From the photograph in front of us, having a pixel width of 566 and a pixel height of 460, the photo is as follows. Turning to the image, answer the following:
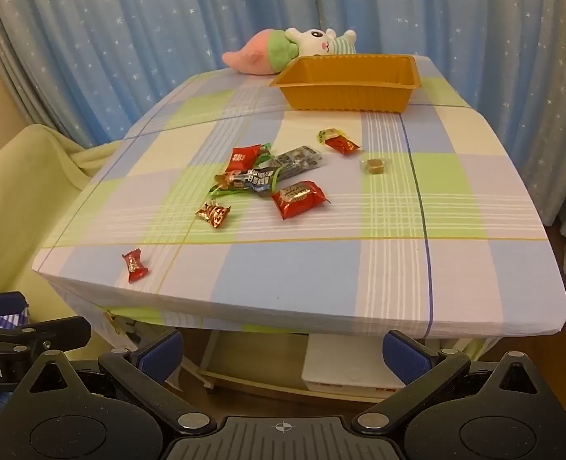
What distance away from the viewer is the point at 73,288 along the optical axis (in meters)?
0.42

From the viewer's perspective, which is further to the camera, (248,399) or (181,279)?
(248,399)

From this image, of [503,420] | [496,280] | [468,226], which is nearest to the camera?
[503,420]

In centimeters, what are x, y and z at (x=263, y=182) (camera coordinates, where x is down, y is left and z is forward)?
(-6.2, 2.6, 39.9)

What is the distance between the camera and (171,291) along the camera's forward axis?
331 mm

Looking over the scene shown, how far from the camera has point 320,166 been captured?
17.23 inches

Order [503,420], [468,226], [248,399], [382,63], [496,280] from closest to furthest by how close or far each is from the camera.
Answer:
[503,420] → [496,280] → [468,226] → [382,63] → [248,399]

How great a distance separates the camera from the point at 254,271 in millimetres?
327

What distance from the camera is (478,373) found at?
0.07 meters

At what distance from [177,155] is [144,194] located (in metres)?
0.11

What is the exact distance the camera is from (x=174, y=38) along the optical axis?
3.020 feet

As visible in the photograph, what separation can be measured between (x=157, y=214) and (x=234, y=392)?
2.346ft

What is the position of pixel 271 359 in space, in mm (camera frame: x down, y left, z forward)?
(393, 34, 875)

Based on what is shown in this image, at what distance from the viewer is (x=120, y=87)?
3.649ft

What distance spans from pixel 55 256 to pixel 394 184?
1.837ft

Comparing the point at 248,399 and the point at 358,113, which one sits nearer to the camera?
the point at 358,113

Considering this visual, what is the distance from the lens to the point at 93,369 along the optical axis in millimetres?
72

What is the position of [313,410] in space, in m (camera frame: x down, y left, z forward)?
(0.525, -0.092, 0.786)

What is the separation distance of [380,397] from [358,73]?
0.78m

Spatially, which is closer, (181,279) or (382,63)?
(181,279)

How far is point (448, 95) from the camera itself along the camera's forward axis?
55.3 centimetres

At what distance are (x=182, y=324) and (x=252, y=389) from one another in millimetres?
595

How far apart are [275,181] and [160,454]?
0.36 meters
